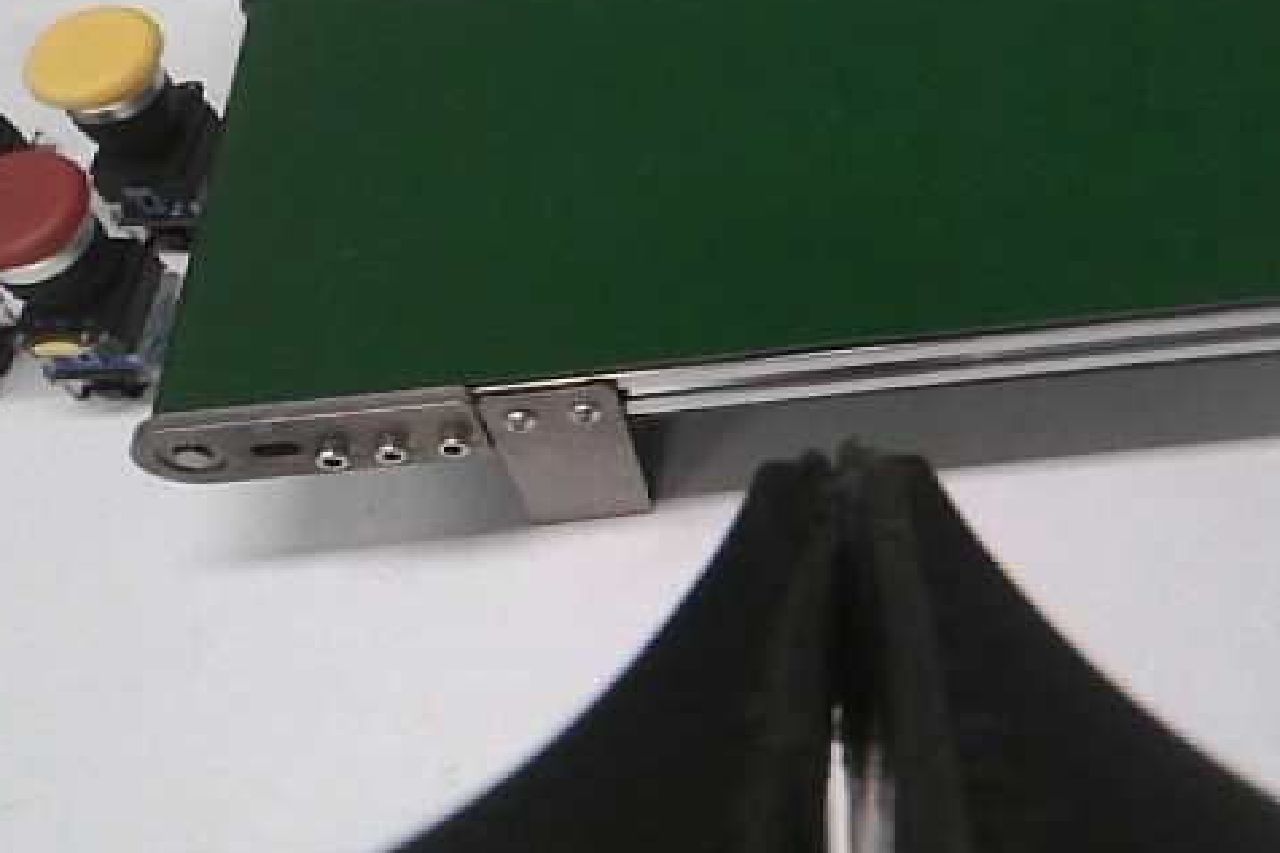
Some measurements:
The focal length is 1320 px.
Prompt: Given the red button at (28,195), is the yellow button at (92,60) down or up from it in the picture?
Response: Up.

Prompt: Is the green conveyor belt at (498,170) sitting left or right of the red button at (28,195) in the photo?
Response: Right.

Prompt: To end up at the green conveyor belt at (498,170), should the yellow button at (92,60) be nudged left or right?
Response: Right.

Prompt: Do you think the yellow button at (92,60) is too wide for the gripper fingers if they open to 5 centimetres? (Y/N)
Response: N.

